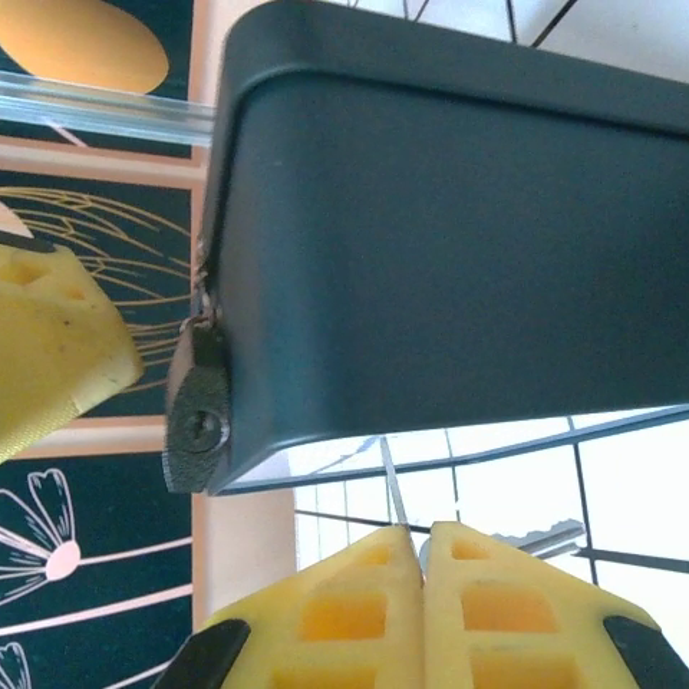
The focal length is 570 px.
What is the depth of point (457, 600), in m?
0.067
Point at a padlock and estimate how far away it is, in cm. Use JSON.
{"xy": [197, 414], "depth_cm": 12.5}
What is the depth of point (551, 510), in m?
0.222
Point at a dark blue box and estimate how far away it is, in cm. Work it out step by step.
Position in the image: (495, 244)
Edge pixels: (427, 26), (491, 422)
Size in pixels = sqrt((491 - 427)**2 + (422 - 26)**2) = 401 px
Actual size ~ 7.5 cm
Distance = focal length * actual size / size in pixels = 570 * 7.5 / 401 = 10.7 cm
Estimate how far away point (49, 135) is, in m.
0.710
